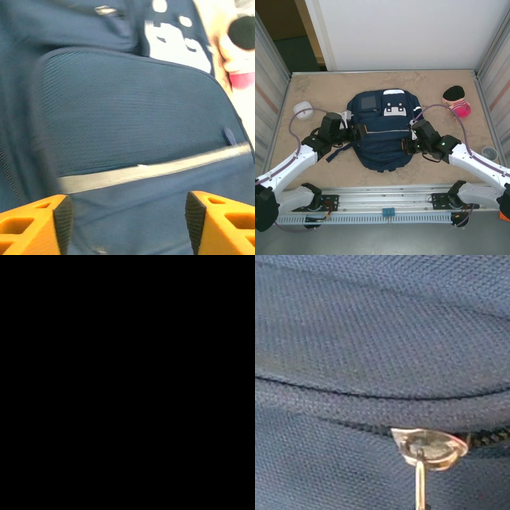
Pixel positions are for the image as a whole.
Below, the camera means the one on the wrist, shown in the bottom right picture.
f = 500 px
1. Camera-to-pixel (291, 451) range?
121 mm
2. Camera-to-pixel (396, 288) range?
100 mm
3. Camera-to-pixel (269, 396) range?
96 mm
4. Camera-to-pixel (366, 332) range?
95 mm
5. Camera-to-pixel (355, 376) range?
89 mm
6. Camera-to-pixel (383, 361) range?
90 mm
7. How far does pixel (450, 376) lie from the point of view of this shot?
84 mm
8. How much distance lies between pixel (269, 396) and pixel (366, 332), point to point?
22 mm
